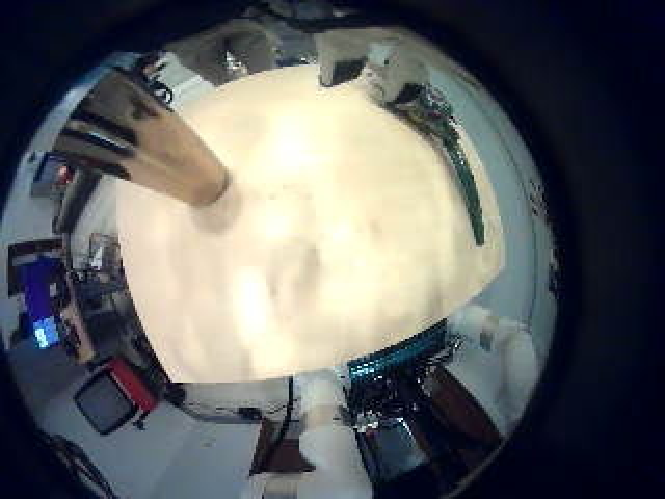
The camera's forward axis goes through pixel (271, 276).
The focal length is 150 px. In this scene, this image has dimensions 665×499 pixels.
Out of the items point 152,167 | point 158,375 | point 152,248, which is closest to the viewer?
point 152,167

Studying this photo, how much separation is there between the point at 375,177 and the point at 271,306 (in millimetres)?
319

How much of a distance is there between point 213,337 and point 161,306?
0.15 m

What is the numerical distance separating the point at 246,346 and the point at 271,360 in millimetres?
61

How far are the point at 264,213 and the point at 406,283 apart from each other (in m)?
0.31

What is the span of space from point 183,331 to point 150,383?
56.55 inches

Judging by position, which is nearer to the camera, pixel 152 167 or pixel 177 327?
pixel 152 167

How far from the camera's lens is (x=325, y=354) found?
0.942ft

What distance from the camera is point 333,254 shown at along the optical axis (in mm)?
263

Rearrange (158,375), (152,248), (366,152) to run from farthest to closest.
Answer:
(158,375), (152,248), (366,152)

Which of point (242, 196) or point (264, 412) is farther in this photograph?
point (264, 412)

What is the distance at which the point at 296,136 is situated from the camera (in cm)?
23.2

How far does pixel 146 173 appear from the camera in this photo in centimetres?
11.3

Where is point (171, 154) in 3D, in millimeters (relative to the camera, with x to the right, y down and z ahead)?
(-102, -122, 110)

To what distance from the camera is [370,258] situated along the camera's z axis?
0.26 metres

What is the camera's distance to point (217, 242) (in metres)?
0.28

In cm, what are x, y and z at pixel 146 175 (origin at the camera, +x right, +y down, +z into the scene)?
(-13.7, -11.0, 11.7)

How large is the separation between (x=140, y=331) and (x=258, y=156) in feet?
5.44

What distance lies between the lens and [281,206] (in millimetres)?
259

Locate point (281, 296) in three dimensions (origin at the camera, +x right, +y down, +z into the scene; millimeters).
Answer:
(15, 36, 285)

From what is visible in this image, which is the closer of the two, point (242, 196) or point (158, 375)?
point (242, 196)

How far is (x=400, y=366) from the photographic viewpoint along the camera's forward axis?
0.999 feet

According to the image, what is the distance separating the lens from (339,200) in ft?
0.81
